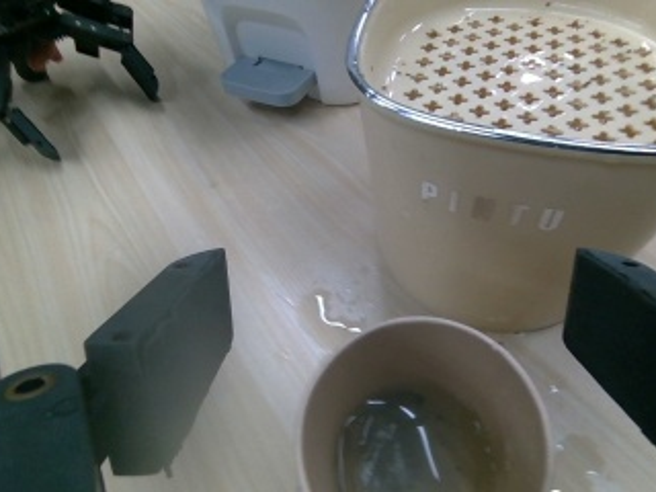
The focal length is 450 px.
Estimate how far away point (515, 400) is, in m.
0.143
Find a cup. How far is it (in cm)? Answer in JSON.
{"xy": [421, 361], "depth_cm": 16.6}
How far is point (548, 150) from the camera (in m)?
0.127
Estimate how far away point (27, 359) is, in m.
0.239
